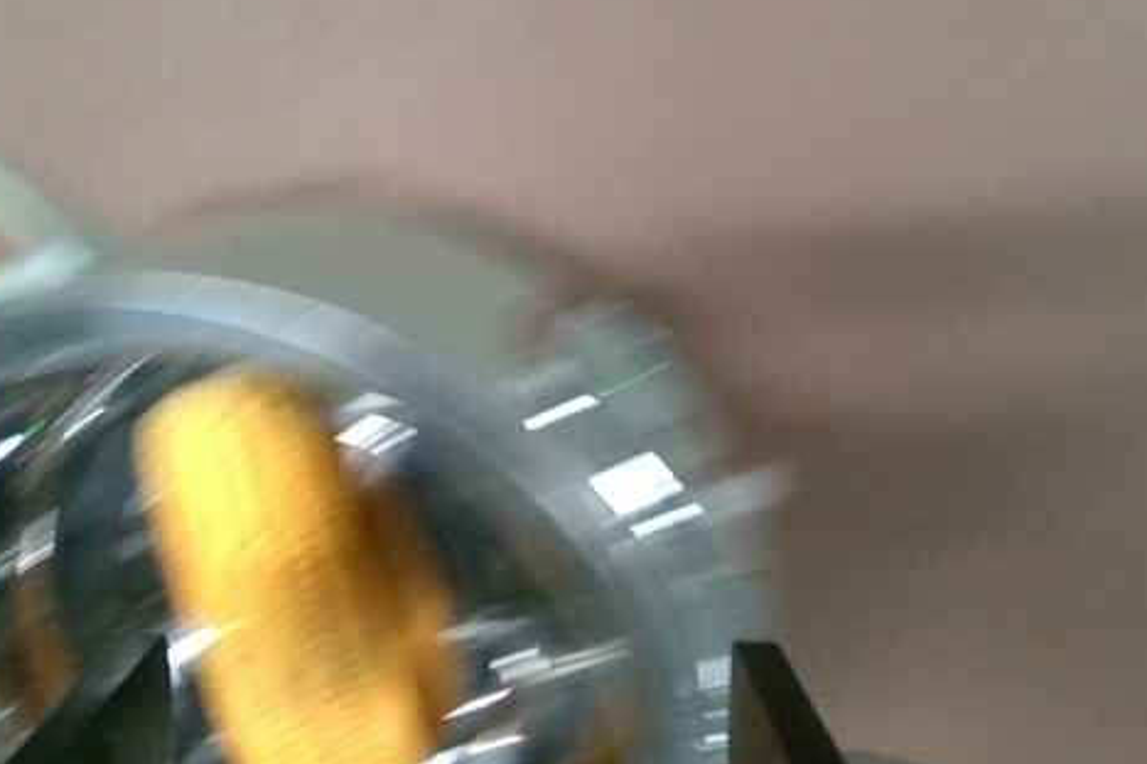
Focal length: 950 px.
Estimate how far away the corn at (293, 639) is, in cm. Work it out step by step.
Physical span ~ 6.0 cm
Edge pixels: (198, 674), (443, 586)
Apparent span = sqrt((443 - 198)**2 + (674 - 586)**2) = 260 px
Depth = focal length * physical span / apparent span = 950 * 6.0 / 260 = 21.9 cm
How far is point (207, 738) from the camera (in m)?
0.24
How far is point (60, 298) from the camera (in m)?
0.21
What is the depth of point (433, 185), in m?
0.31
